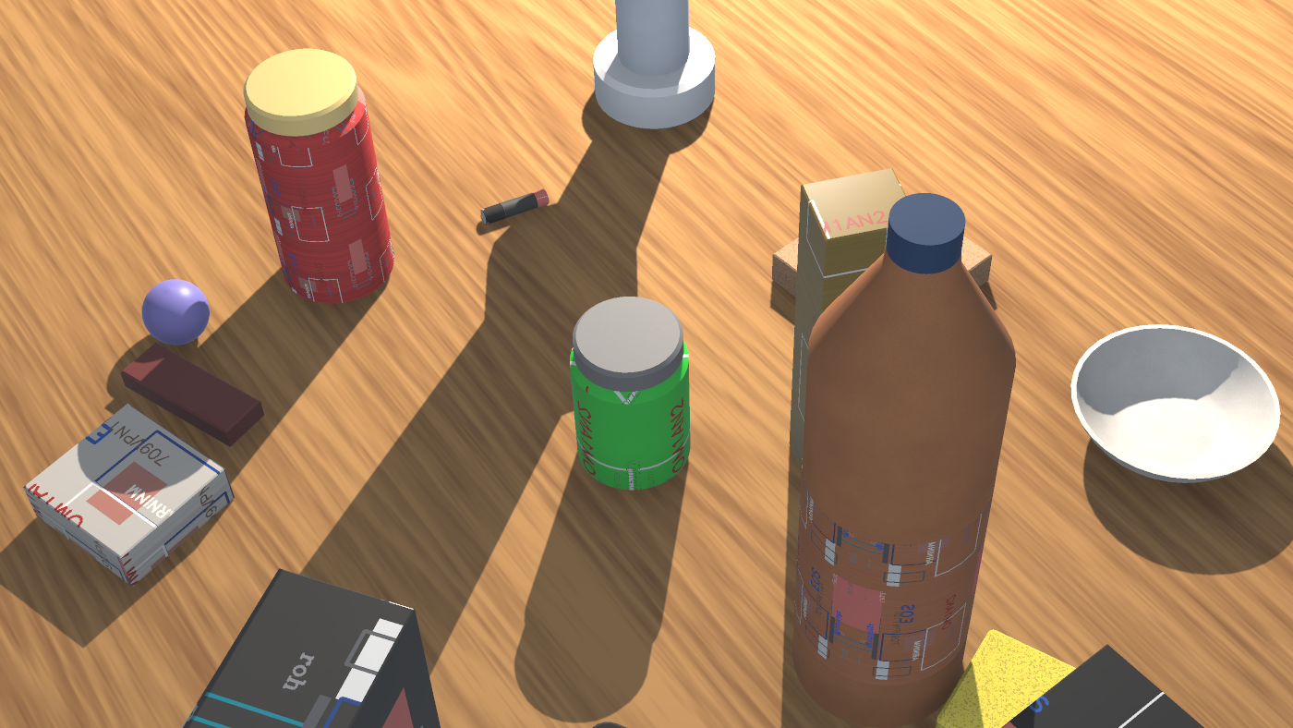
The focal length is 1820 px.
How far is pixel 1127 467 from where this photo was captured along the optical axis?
1001 mm

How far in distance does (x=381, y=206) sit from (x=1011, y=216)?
39.9 centimetres

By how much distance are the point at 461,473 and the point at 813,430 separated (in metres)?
0.305

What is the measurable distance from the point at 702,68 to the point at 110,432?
456mm

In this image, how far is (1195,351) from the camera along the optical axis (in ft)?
3.460

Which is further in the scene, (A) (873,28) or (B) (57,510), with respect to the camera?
(A) (873,28)

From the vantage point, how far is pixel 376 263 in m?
1.118

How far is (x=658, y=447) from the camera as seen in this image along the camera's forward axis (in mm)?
996

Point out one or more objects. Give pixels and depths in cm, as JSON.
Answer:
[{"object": "block", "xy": [192, 394], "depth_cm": 106.4}, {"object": "bottle", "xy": [898, 473], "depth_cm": 76.7}]

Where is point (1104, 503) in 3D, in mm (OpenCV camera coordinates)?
(254, 77, 1010)

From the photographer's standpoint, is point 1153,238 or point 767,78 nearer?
point 1153,238

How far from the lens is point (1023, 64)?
1267 mm

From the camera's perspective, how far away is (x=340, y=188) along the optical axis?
3.472ft

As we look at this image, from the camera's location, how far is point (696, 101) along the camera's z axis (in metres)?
1.223

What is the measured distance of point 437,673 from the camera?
3.111ft

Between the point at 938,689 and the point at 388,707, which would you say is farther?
the point at 938,689

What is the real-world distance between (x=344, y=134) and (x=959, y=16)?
0.494 metres

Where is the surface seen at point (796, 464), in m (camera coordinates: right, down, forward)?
(0.085, 0.057, 1.035)
